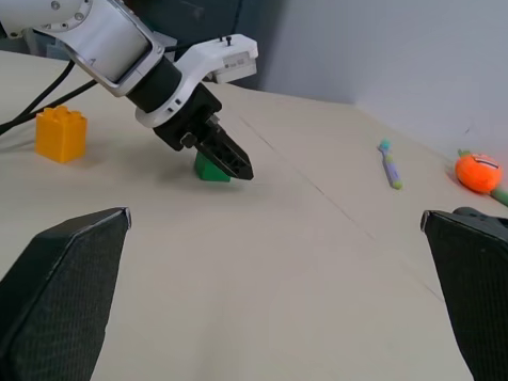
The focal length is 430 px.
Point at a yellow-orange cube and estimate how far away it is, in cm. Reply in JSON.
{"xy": [61, 133], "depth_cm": 35.2}
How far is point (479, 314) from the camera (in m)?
0.077
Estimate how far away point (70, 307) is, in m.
0.070
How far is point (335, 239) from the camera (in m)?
0.384
